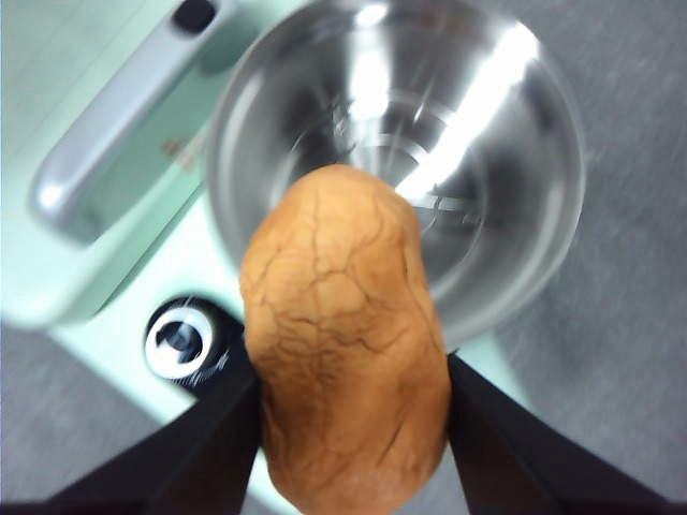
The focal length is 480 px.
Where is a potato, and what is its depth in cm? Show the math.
Pixel: (345, 342)
Endpoints: (251, 357), (438, 326)
Apparent span = √((438 - 251)² + (357 - 326)²) = 190 px
Physical span ≈ 4.2 cm
Distance from the camera = focal length · physical span / apparent span = 480 · 4.2 / 190 = 10.6 cm
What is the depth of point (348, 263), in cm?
10.5
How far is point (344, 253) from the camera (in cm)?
10.5
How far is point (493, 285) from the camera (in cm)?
21.0
